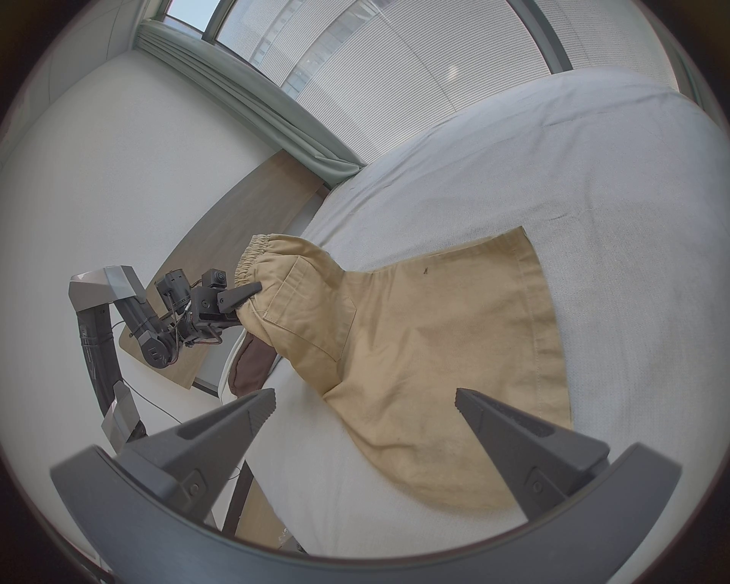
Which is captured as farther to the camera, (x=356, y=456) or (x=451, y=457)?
(x=356, y=456)

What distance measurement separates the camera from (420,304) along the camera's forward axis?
0.245 m

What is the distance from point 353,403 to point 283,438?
0.563 feet

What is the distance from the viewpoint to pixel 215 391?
2.341ft

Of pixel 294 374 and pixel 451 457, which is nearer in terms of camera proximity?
pixel 451 457

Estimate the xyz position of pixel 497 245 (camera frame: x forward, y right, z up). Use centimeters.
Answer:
(19.5, 15.2, 5.4)

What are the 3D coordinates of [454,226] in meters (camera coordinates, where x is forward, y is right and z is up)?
(0.280, 0.141, 0.102)

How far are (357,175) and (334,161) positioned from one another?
0.185 m

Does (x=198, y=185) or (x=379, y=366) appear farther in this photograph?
(x=198, y=185)

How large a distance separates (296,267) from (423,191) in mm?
342

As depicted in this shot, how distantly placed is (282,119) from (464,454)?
1.543 m

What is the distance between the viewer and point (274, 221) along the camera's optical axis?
105.5 centimetres

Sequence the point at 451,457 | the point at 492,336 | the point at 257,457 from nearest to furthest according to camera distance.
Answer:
the point at 451,457
the point at 492,336
the point at 257,457

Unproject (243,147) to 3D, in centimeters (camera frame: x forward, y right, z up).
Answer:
(98.4, -78.8, 95.0)

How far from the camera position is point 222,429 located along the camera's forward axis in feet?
0.159

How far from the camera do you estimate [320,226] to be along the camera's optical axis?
845 millimetres

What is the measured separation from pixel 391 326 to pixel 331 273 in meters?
0.140

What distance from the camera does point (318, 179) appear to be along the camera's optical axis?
1.292 meters

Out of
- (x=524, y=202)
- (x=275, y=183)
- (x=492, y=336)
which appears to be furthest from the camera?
(x=275, y=183)

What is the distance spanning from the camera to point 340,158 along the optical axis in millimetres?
1126

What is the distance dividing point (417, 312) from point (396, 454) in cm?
16.2

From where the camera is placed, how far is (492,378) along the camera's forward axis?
14.5 cm

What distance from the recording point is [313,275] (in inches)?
11.00
